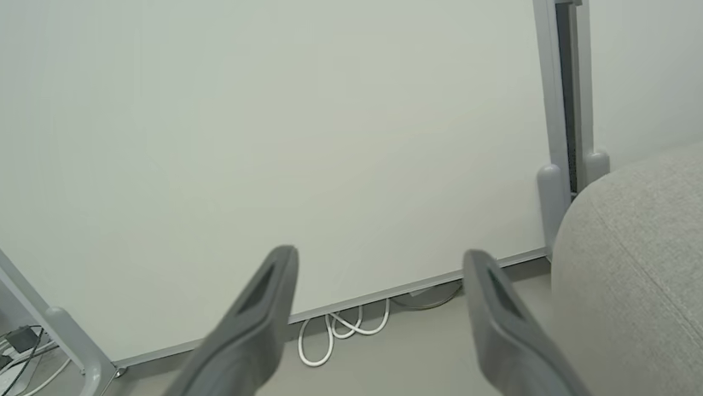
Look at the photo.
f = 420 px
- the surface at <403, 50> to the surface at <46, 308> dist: 0.805 m
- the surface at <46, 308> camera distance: 0.810 m
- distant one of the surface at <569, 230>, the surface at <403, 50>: The surface at <403, 50>
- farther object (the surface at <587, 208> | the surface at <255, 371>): The surface at <587, 208>
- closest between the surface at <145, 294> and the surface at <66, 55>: The surface at <66, 55>
